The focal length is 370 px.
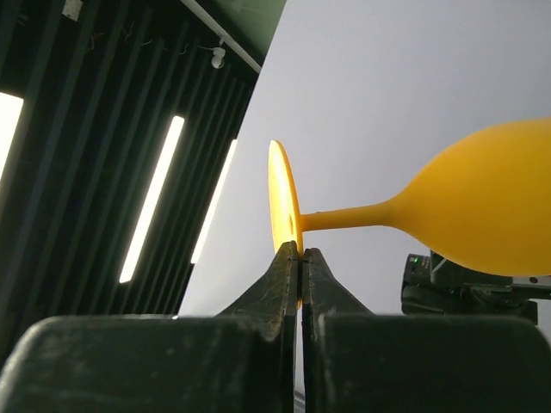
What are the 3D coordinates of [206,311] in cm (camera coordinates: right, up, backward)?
(-16.9, -26.0, -93.9)

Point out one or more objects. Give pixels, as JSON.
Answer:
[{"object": "orange plastic wine glass", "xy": [545, 202]}]

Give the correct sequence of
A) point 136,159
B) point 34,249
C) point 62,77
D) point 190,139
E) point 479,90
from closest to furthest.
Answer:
point 479,90
point 62,77
point 34,249
point 136,159
point 190,139

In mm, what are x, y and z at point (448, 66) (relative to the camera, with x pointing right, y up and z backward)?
(365, 295, -749)

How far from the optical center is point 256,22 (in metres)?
2.364

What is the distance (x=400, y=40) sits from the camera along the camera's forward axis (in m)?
0.779

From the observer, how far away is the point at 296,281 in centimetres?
10.1

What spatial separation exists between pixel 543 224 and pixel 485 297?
237mm

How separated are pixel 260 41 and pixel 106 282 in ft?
6.164

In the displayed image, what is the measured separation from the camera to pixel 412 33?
30.34 inches

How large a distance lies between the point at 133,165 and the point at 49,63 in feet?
2.317

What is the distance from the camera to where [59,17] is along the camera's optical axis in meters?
1.504

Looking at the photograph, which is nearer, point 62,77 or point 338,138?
point 338,138

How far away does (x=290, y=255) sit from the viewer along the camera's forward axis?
123 mm

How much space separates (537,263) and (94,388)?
15.5 cm

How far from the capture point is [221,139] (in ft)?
9.250

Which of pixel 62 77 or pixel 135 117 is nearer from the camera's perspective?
pixel 62 77

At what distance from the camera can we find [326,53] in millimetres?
830
